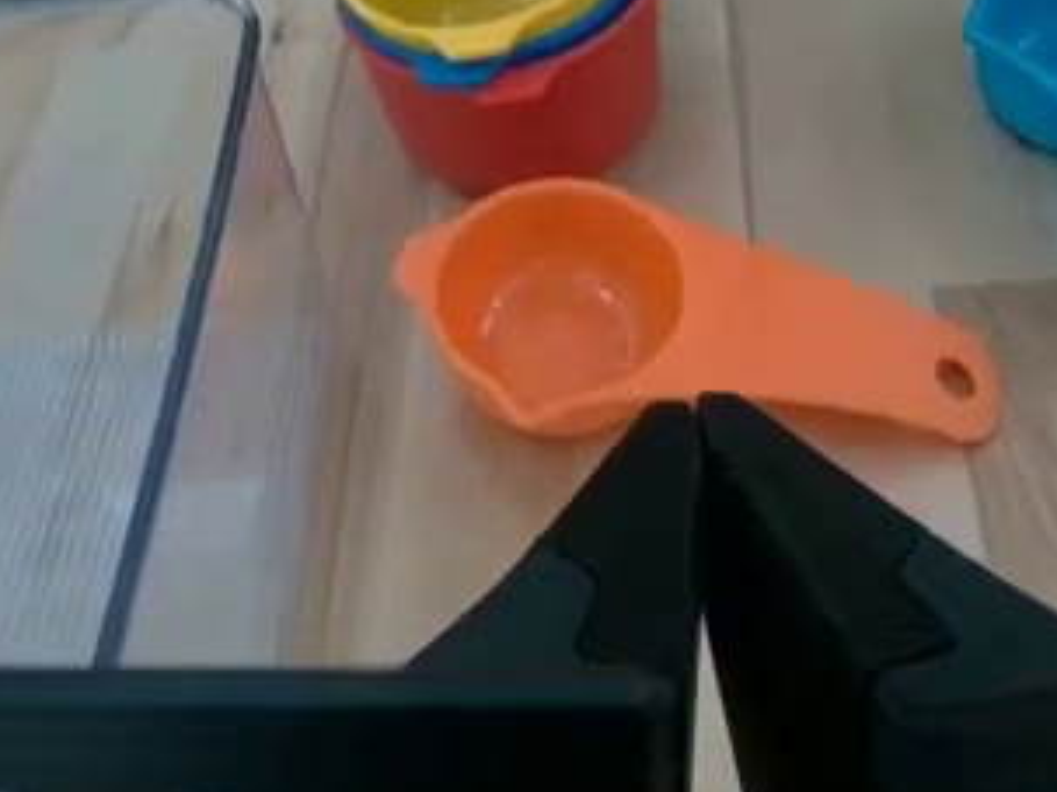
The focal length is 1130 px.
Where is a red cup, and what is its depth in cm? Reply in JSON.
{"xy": [552, 120], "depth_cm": 28.1}
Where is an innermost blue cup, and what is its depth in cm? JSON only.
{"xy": [444, 75], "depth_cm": 26.4}
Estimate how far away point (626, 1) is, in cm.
27.3
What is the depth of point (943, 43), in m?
0.33
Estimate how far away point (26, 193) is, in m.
0.33
